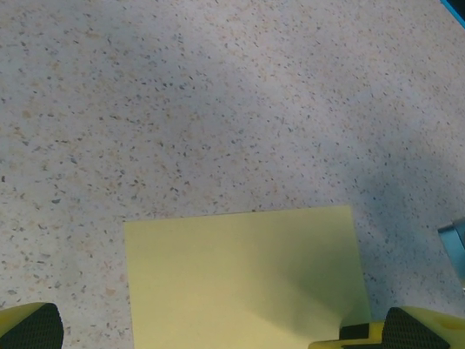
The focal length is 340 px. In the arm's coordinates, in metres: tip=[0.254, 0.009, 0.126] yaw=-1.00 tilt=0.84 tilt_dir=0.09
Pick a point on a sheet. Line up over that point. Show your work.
Sheet: at (235, 292)
Spot straight below the gripper: (129, 299)
Error right in the picture ≈ 0.070 m
Error up in the picture ≈ 0.004 m
Picture right, in the arm's axes = (cos(yaw), sin(yaw)) = (cos(-1.00), sin(-1.00)) = (0.540, -0.841)
Picture up, in the arm's axes = (-sin(yaw), cos(yaw)) = (0.841, 0.540)
Move = error right × picture right + error up × picture up = 0.070 × (0.540, -0.841) + 0.004 × (0.841, 0.540) = (0.041, -0.057) m
Goal = tip + move = (0.254, 0.009) + (0.041, -0.057) = (0.295, -0.048) m
Length of the move = √(0.041² + (-0.057)²) = 0.070 m
Lined up before the move (within 0.02 m)? 0.070 ≥ 0.02, so no
